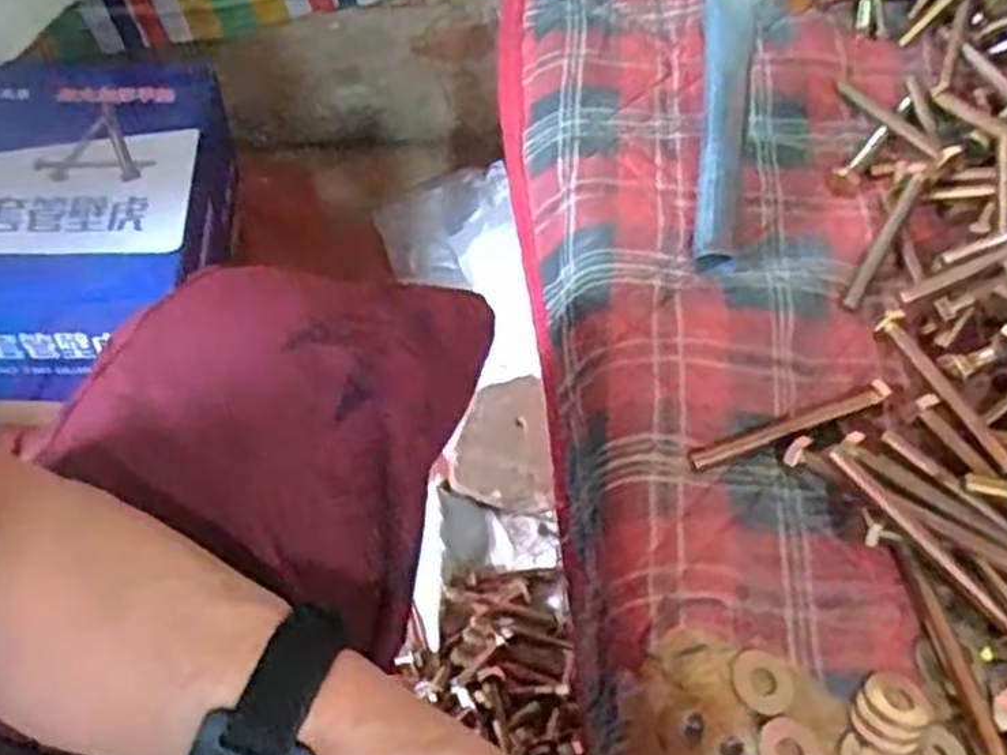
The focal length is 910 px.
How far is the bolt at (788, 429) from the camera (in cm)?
43.2
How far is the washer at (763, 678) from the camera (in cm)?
36.4
